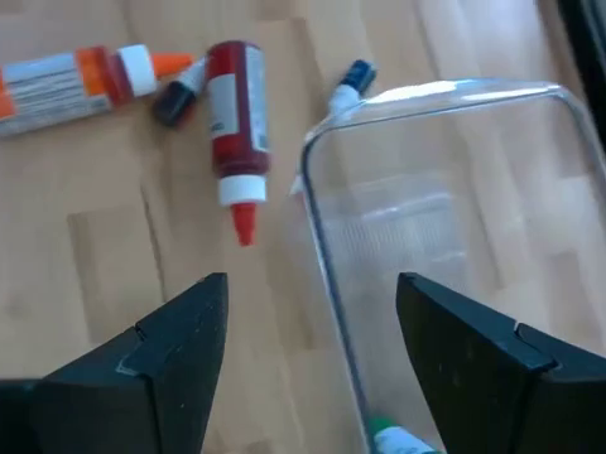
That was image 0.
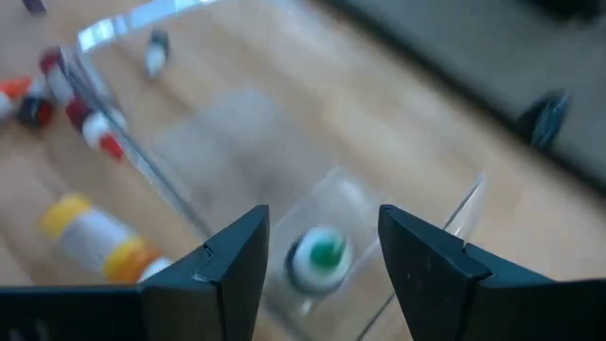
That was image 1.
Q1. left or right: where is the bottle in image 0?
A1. Left

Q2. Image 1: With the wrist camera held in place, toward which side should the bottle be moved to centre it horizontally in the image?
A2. Right

